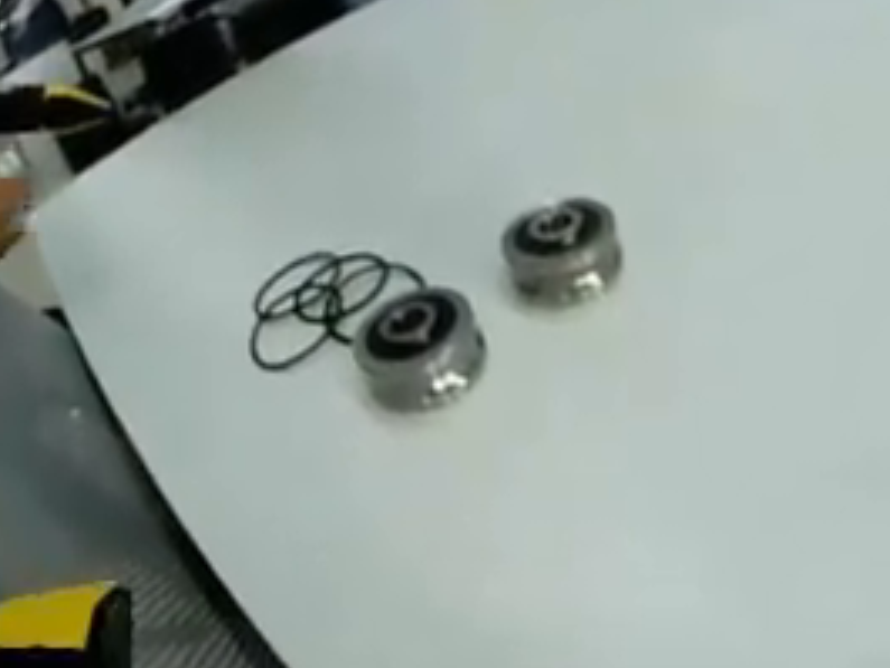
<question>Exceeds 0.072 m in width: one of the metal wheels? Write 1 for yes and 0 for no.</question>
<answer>0</answer>
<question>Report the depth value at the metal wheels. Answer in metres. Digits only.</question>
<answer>0.239</answer>
